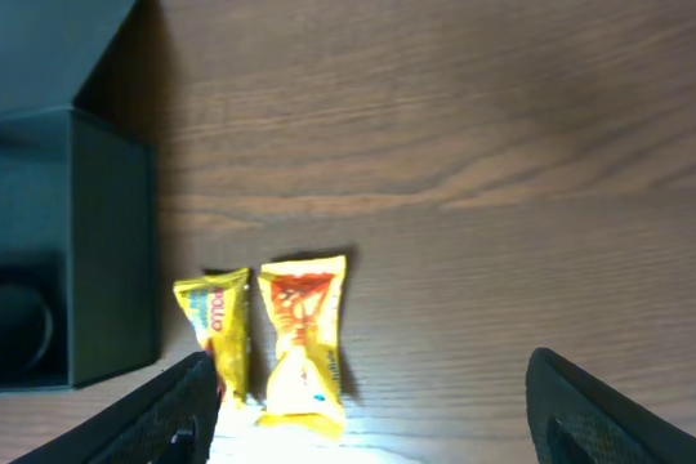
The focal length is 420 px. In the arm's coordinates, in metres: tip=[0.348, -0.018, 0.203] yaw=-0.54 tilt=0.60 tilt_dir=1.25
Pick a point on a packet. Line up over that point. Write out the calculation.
Packet: pixel (299, 284)
Going straight down, the gripper lands at: (410, 321)
Offset right in the image ≈ -0.075 m
Offset up in the image ≈ 0.026 m
Image right, in the arm's axes = (cos(yaw), sin(yaw)) = (cos(-0.54), sin(-0.54)) = (0.858, -0.514)
Image up, in the arm's axes = (-sin(yaw), cos(yaw)) = (0.514, 0.858)
Move = offset right × image right + offset up × image up = -0.075 × (0.858, -0.514) + 0.026 × (0.514, 0.858) = (-0.051, 0.061) m
Goal = tip + move = (0.348, -0.018) + (-0.051, 0.061) = (0.297, 0.043) m
Distance to move = √((-0.051)² + 0.061²) = 0.080 m
Lined up before the move (within 0.02 m)? 0.080 ≥ 0.02, so no
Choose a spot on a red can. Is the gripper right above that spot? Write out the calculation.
Red can: pixel (4, 317)
Going straight down, the gripper lands at: (410, 321)
Offset right in the image ≈ -0.295 m
Offset up in the image ≈ 0.000 m
Image right, in the arm's axes = (cos(yaw), sin(yaw)) = (cos(-0.54), sin(-0.54)) = (0.858, -0.514)
Image up, in the arm's axes = (-sin(yaw), cos(yaw)) = (0.514, 0.858)
Move = offset right × image right + offset up × image up = -0.295 × (0.858, -0.514) + 0.000 × (0.514, 0.858) = (-0.253, 0.152) m
Goal = tip + move = (0.348, -0.018) + (-0.253, 0.152) = (0.095, 0.134) m
Distance to move = √((-0.253)² + 0.152²) = 0.295 m
Lined up (within 0.02 m)? 0.295 ≥ 0.02, so no
